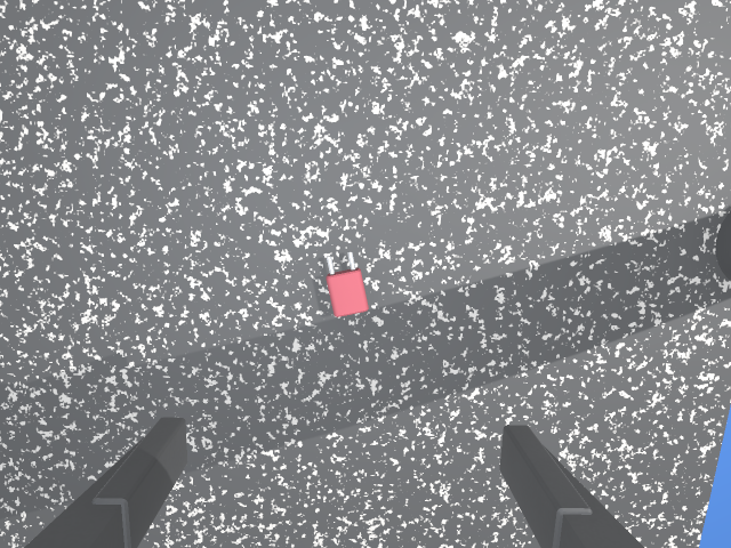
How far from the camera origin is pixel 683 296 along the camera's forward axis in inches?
16.83

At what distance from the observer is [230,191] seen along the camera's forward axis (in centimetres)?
39.9

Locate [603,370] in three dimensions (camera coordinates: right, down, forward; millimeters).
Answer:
(224, 91, 436)

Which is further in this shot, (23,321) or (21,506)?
(21,506)

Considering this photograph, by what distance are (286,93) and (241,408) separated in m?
0.29

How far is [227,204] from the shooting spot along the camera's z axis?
40.1cm

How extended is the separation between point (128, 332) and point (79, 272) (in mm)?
70

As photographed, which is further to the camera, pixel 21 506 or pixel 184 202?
pixel 21 506

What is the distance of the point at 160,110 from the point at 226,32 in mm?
87

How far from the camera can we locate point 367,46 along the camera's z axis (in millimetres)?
385

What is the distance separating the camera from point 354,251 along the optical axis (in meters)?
0.41

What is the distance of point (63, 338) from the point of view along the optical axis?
41.4cm

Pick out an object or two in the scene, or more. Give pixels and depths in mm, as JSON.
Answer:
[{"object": "charger", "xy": [346, 289], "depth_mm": 395}]

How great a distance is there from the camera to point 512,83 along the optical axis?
0.39m

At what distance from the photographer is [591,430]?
445 mm

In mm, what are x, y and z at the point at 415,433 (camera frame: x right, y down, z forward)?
(47, 154, 439)

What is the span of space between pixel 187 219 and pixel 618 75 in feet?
1.29

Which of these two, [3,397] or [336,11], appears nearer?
[336,11]
